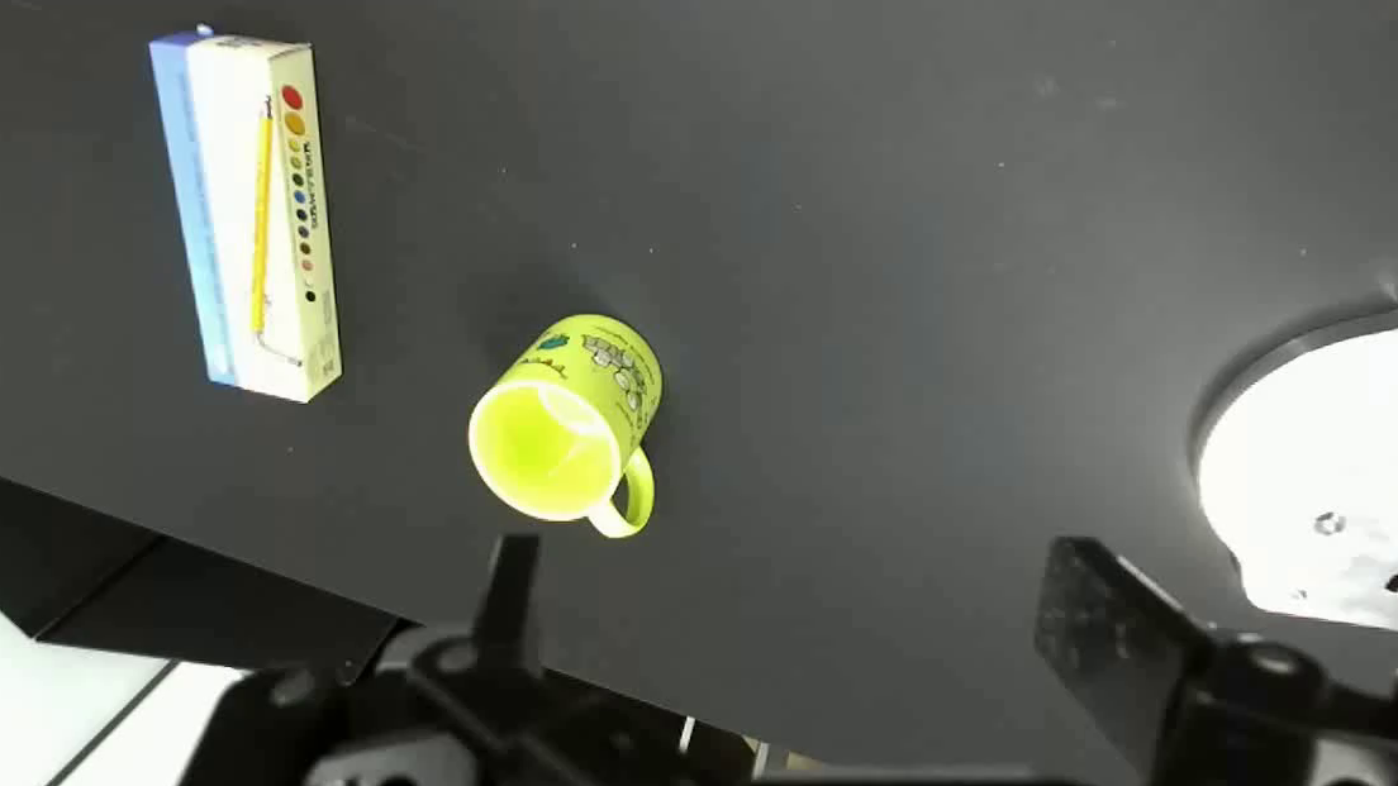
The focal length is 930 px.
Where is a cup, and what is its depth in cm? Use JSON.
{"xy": [576, 457], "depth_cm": 53.5}
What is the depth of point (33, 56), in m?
0.57
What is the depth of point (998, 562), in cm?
56.8
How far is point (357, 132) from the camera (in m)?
0.54
